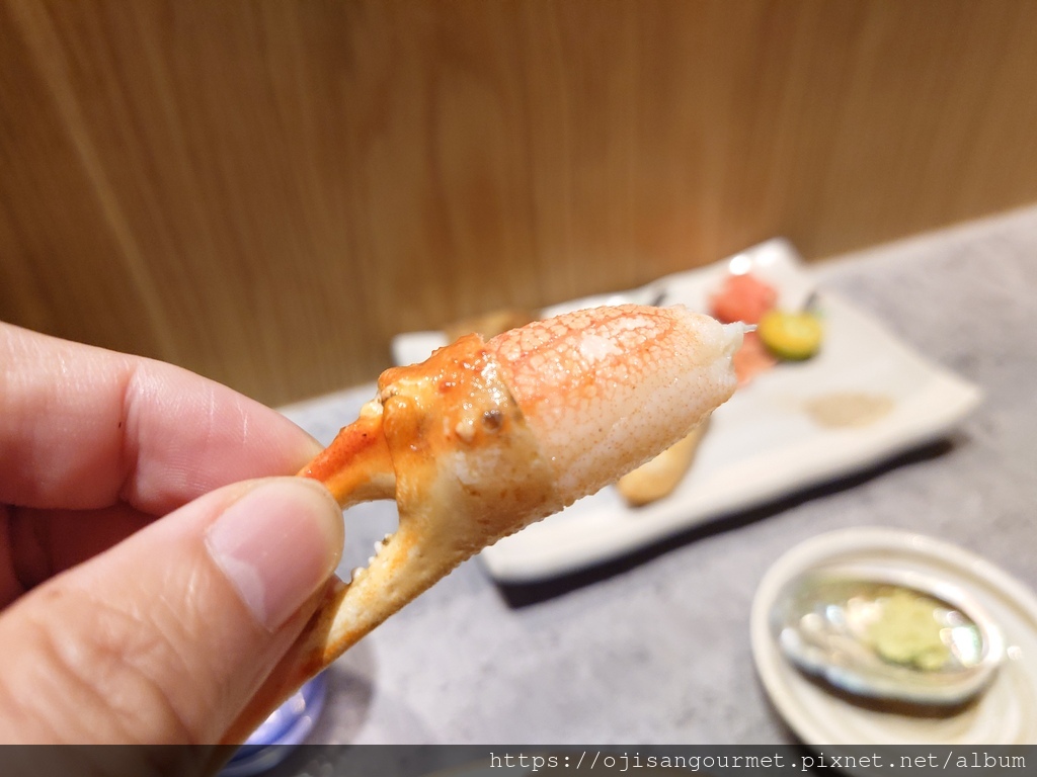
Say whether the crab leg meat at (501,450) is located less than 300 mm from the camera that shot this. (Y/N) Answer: Y
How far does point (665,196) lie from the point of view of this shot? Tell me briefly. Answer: Somewhere near 370 mm.
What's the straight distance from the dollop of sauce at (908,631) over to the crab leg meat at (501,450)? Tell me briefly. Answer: That's roughly 149 mm.
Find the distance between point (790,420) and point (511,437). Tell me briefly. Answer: roughly 180 mm
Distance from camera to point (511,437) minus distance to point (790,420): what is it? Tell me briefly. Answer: Just about -158 mm.
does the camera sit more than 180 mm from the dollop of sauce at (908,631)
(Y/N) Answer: Y
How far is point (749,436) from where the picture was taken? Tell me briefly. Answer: I'd estimate 322 mm.
